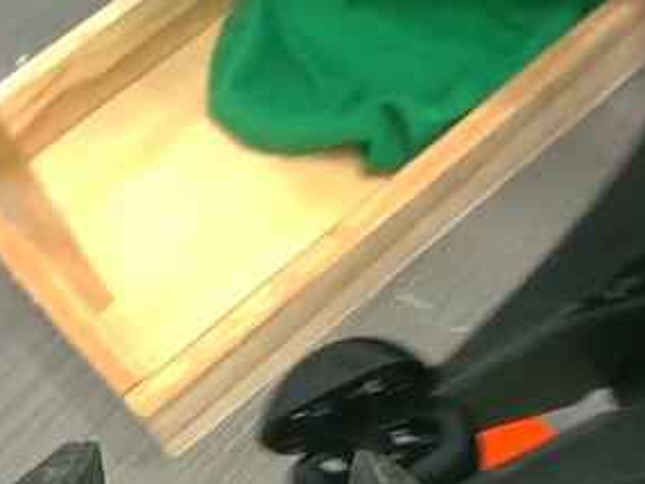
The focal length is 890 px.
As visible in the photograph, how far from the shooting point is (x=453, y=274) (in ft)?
1.50

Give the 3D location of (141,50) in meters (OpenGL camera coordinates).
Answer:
(-0.111, 0.115, -0.554)

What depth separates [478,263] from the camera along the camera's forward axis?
46.1 cm

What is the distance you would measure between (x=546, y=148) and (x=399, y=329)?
0.435 feet

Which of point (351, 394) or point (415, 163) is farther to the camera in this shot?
point (415, 163)

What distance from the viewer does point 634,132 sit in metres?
0.50

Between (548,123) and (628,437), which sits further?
(548,123)

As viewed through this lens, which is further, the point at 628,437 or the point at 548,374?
the point at 548,374

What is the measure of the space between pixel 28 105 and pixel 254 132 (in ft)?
0.44

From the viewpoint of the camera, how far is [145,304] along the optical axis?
46.6 cm

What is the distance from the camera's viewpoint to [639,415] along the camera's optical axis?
0.19 m

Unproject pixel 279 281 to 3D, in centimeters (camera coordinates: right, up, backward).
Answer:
(-2.0, -1.9, -40.7)

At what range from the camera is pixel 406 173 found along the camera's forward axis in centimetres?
43.5

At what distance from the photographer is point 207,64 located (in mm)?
564

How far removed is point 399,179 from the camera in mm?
433

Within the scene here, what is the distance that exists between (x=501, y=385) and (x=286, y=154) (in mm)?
309

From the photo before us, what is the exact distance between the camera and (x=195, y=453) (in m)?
0.42

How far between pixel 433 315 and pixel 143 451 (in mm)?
158

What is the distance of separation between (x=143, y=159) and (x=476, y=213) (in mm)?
194

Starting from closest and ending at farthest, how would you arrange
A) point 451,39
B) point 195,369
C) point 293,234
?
point 195,369, point 293,234, point 451,39

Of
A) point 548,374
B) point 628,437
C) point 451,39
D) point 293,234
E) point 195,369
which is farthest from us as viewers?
point 451,39

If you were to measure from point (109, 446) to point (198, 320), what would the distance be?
7.9 cm

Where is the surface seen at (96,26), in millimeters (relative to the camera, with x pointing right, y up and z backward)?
(-133, 125, -528)
